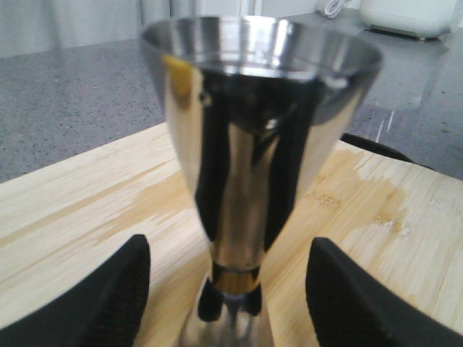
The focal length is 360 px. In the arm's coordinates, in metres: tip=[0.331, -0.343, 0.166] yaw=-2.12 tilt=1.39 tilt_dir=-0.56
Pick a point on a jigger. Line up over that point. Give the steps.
Jigger: pixel (259, 93)
Where the gripper would land: (218, 345)
Gap right in the picture ≈ -0.002 m
Gap up in the picture ≈ -0.029 m, ignoring height (the point only appears above the landing spot because of the viewpoint)
Picture right, in the arm's axes = (cos(yaw), sin(yaw)) = (cos(-2.12), sin(-2.12)) = (-0.522, -0.853)
Picture up, in the arm's axes = (-sin(yaw), cos(yaw)) = (0.853, -0.522)
Move = gap right · picture right + gap up · picture up = -0.002 · (-0.522, -0.853) + (-0.029) · (0.853, -0.522) = (-0.024, 0.017) m
New position = tip + move = (0.331, -0.343) + (-0.024, 0.017) = (0.307, -0.326) m
Length of the move = √((-0.024)² + 0.017²) = 0.029 m
Lined up to begin with (within 0.02 m)? 0.029 ≥ 0.02, so no
